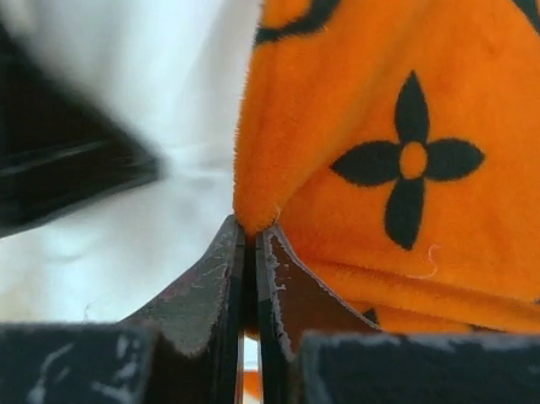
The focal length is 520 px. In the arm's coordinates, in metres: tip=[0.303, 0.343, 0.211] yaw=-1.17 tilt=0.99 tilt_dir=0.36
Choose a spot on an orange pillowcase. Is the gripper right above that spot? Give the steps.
Orange pillowcase: pixel (538, 103)
Spot straight below the gripper: (246, 223)
Error right in the picture ~ 0.132 m
Error up in the picture ~ 0.054 m
Picture right, in the arm's axes = (cos(yaw), sin(yaw)) = (cos(-1.17), sin(-1.17)) = (0.390, -0.921)
Picture up, in the arm's axes = (-sin(yaw), cos(yaw)) = (0.921, 0.390)
Move = error right * picture right + error up * picture up = 0.132 * (0.390, -0.921) + 0.054 * (0.921, 0.390) = (0.101, -0.101) m
Target = tip + move = (0.303, 0.343) + (0.101, -0.101) = (0.404, 0.242) m
Distance to move = sqrt(0.101**2 + (-0.101)**2) = 0.143 m
Lined up (within 0.02 m)? 0.143 >= 0.02, so no
